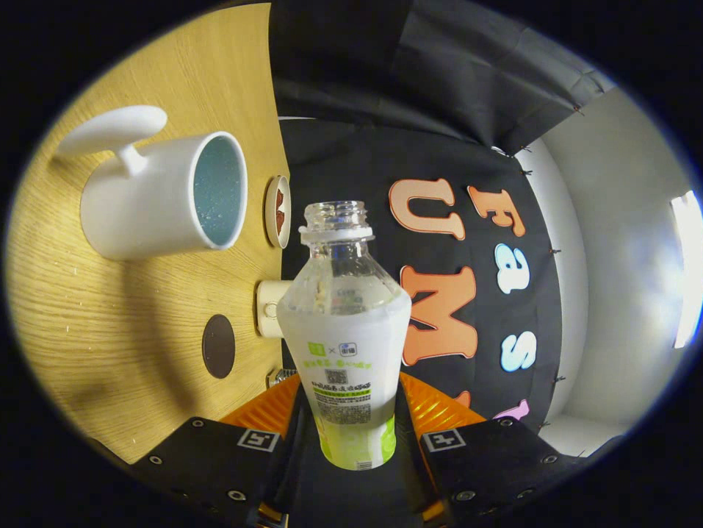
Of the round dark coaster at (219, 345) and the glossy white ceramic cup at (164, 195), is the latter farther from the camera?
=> no
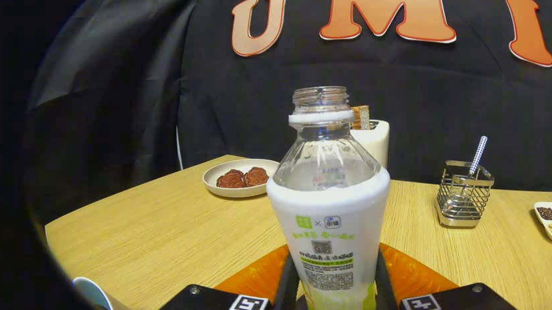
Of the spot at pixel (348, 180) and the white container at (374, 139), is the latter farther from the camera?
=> yes
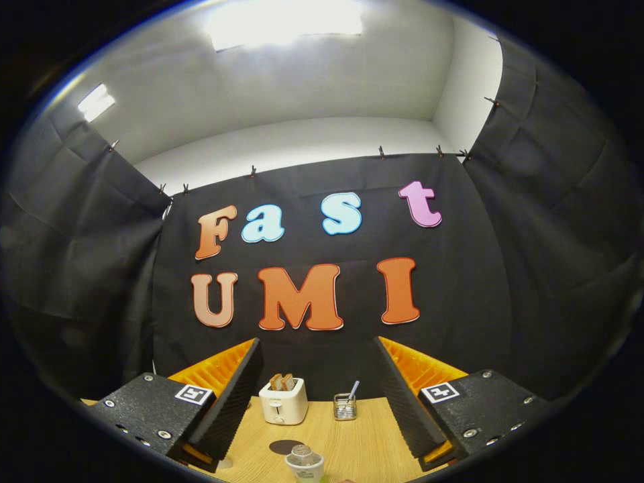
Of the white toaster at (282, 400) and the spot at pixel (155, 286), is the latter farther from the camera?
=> yes
